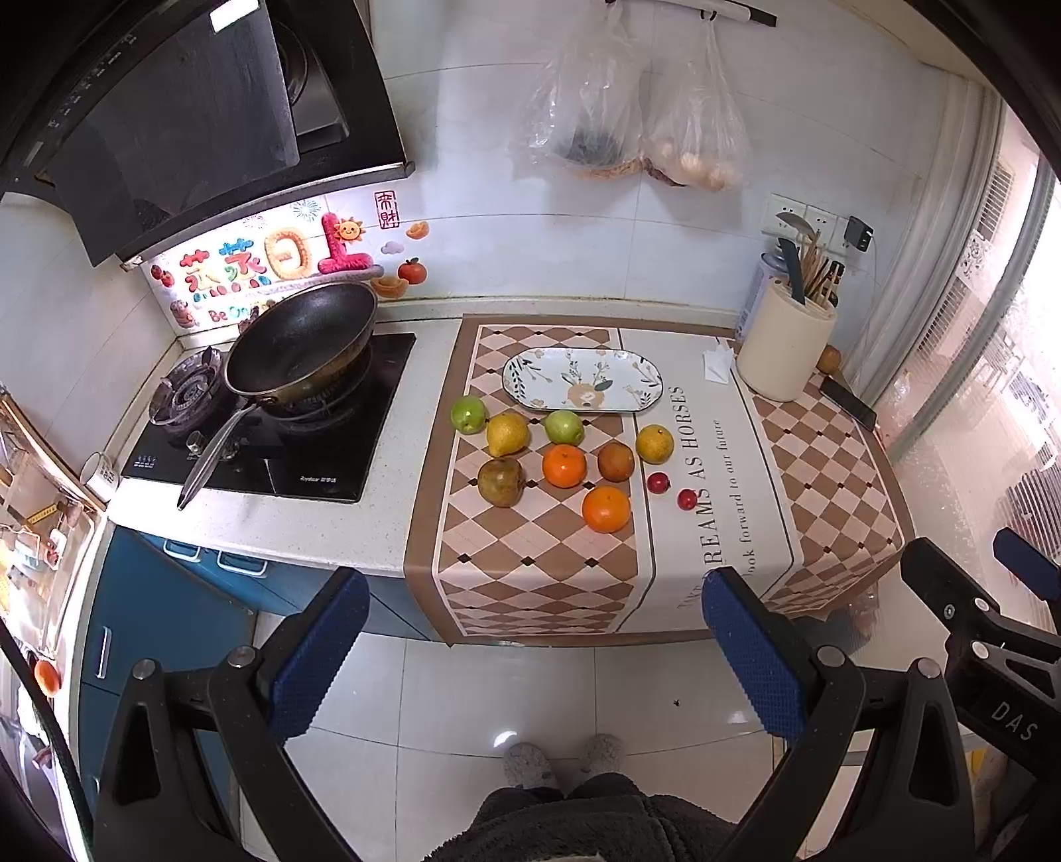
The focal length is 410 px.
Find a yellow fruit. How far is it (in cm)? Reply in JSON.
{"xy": [506, 432], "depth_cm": 57.9}
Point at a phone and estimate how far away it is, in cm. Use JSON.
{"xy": [856, 408], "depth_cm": 67.2}
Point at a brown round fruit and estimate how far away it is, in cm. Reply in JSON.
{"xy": [613, 459], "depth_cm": 55.8}
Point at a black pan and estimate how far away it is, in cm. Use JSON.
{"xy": [311, 336], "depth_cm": 69.1}
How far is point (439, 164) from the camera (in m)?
0.57
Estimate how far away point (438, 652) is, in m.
1.12
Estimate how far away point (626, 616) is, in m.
0.61
